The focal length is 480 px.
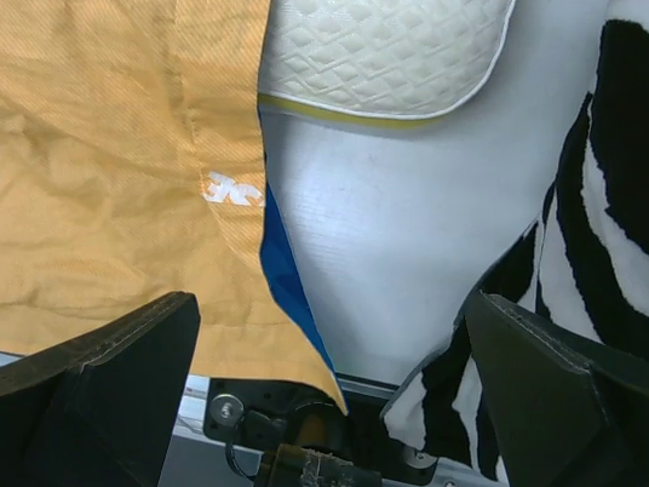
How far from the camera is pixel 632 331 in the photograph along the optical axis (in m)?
0.212

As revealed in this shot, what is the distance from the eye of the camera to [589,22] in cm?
30.7

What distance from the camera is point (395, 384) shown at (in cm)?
38.7

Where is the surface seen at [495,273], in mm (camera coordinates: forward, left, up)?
(340, -124, -22)

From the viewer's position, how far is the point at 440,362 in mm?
356

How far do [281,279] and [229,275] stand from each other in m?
0.061

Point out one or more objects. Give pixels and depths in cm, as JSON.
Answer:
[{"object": "pillow", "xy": [396, 30], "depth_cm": 24.4}]

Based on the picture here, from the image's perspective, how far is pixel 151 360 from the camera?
11.1 centimetres

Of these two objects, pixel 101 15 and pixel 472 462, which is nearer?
pixel 101 15

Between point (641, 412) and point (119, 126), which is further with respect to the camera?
point (119, 126)

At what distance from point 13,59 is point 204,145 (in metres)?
0.110

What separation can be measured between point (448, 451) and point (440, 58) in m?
0.296

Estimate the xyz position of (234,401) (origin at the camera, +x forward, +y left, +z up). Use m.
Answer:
(0.392, 0.074, -0.130)

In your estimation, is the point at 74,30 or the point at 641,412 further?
the point at 74,30

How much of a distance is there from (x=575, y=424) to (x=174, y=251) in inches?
13.30

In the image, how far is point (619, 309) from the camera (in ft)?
0.714

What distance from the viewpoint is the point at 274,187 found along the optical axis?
357 mm

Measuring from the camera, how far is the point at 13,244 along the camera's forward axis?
0.388 m
